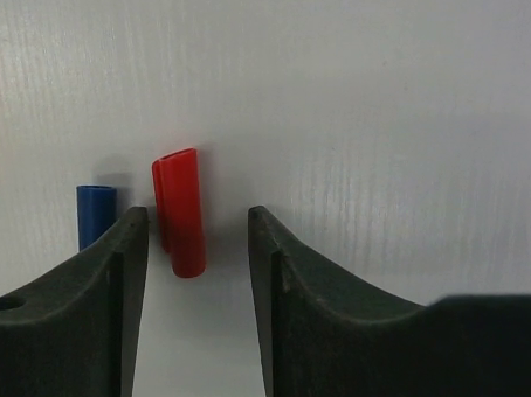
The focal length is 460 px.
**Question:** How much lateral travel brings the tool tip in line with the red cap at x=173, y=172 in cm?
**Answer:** Relative to the jaws, the side-to-side position of the red cap is 0.7 cm to the left.

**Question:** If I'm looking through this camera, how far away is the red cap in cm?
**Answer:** Measured from the camera, the red cap is 13.9 cm away.

